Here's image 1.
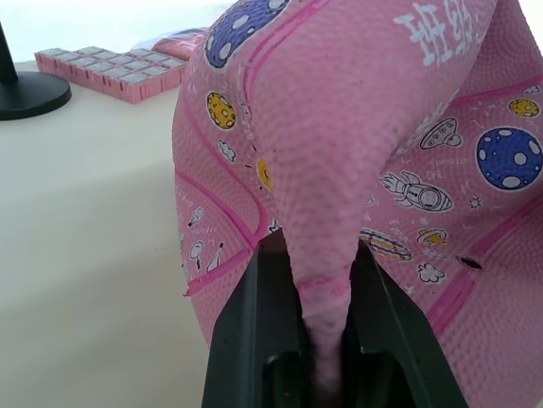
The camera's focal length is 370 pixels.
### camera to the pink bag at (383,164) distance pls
6.3 centimeters

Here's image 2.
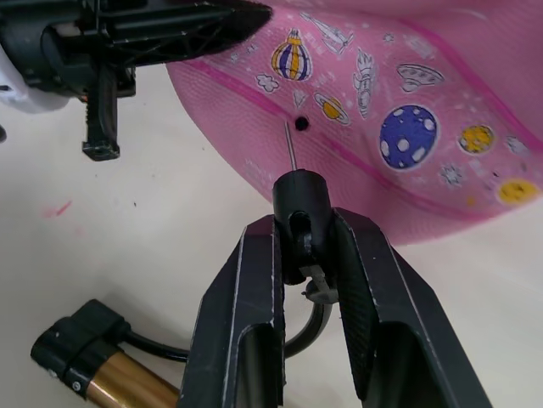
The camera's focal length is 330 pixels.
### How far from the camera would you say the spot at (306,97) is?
14.5 centimeters

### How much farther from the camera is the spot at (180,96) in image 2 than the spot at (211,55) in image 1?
7.6 centimeters

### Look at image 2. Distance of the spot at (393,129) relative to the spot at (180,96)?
10.6 centimeters

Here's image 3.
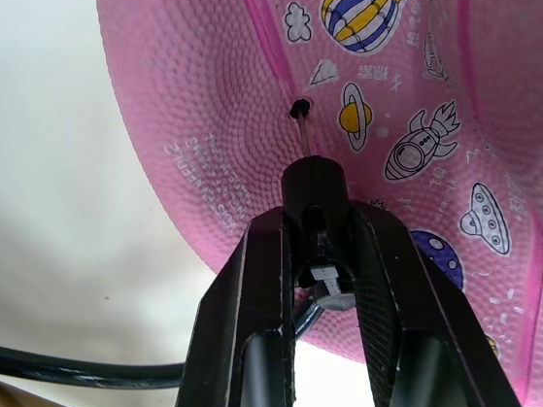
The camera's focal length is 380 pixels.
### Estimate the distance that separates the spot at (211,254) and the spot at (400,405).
6.5 centimeters

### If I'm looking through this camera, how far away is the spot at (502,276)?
9.4 centimeters

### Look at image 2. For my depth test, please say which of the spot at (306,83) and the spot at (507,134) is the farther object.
the spot at (306,83)

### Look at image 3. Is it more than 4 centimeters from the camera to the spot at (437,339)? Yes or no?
yes

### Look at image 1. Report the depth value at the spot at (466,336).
10.0 centimeters

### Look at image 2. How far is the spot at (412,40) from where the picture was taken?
12.0 centimeters

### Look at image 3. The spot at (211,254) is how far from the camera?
11.3 centimeters

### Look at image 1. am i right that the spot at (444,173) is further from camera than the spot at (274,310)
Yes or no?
yes

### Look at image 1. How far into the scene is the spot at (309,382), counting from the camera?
6.1 centimeters

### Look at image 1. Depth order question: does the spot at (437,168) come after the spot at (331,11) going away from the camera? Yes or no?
yes

